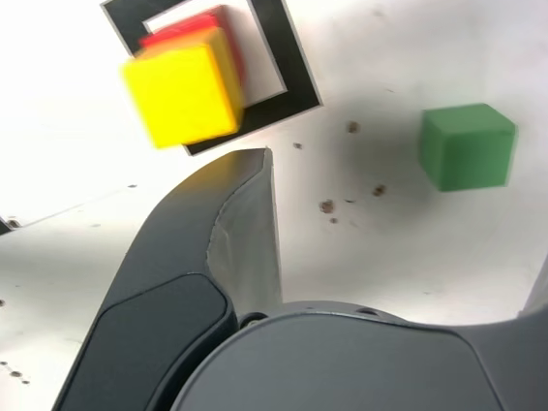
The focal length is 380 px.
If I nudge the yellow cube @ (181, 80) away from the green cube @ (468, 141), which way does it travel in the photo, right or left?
left
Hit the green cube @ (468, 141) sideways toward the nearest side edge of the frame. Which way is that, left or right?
right
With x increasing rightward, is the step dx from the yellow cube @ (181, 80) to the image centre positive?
yes
